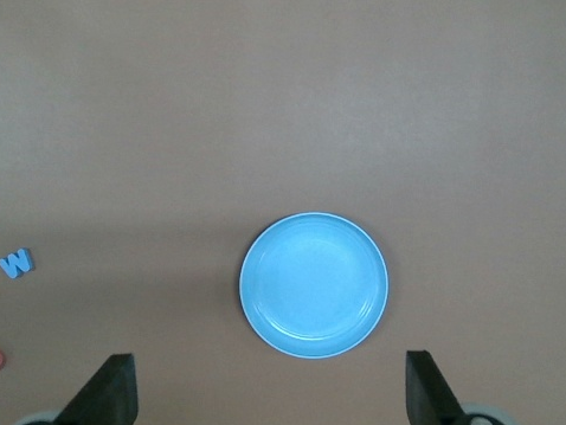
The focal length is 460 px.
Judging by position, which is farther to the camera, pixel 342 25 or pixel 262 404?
pixel 262 404

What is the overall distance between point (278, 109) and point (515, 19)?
1.127 feet

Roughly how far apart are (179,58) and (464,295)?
507mm

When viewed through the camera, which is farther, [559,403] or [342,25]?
[559,403]

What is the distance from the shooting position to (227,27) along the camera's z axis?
60.2cm

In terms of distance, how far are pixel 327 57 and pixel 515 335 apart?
46.8 cm

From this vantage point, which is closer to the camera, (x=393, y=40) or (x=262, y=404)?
(x=393, y=40)

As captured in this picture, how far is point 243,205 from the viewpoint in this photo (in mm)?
626

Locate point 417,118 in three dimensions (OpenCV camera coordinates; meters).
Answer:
(0.182, -0.127, 0.609)

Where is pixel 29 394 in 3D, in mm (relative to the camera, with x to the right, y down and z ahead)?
(-353, 253, 660)

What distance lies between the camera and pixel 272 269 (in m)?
0.628

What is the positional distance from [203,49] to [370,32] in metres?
0.224

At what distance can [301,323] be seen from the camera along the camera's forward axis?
2.081 feet

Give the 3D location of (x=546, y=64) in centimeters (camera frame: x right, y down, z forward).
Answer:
(35.9, -20.2, 59.7)

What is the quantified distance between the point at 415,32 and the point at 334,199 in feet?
0.819

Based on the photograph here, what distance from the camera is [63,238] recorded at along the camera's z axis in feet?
2.085

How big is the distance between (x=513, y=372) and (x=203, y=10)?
0.660 m

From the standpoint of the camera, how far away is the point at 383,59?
23.69 inches

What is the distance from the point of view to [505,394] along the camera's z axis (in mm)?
647

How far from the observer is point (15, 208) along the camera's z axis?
63.3cm

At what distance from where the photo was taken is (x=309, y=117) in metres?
0.612
